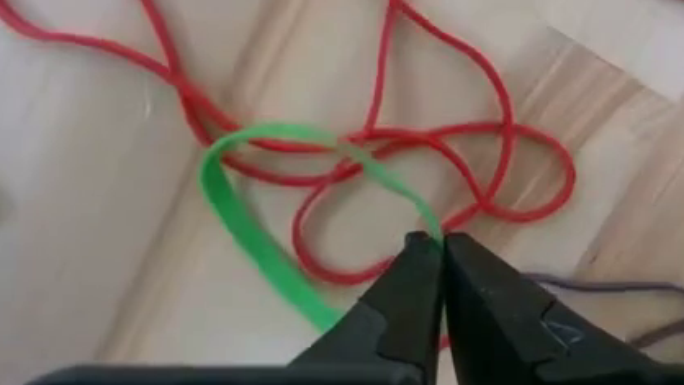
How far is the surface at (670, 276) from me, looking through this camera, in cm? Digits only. 13.6
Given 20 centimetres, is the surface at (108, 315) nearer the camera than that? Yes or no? yes
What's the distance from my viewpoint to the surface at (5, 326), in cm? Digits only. 14.1
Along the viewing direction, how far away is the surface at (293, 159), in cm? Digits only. 13.0
